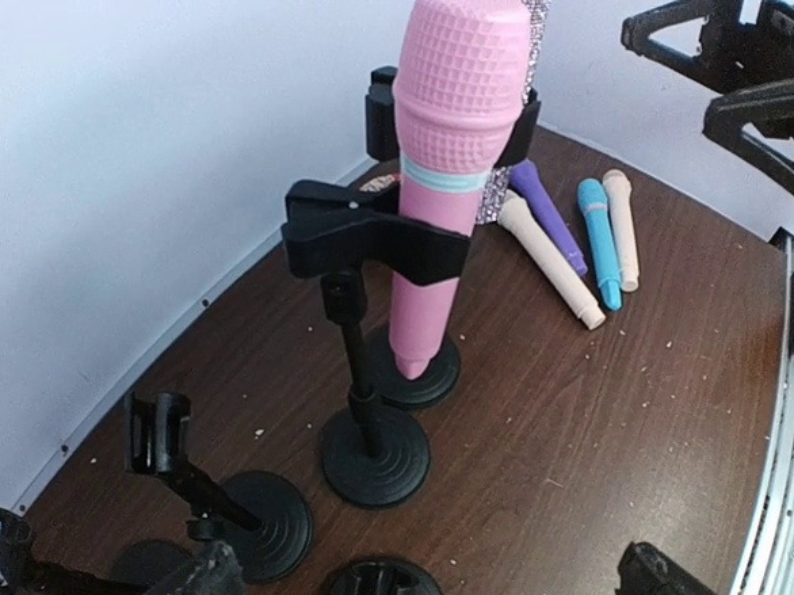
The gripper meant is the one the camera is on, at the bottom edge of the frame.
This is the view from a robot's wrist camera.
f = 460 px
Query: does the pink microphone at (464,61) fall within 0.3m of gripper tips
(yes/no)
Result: yes
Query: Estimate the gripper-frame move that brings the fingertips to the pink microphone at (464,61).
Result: right by 0.009m / up by 0.113m / forward by 0.079m
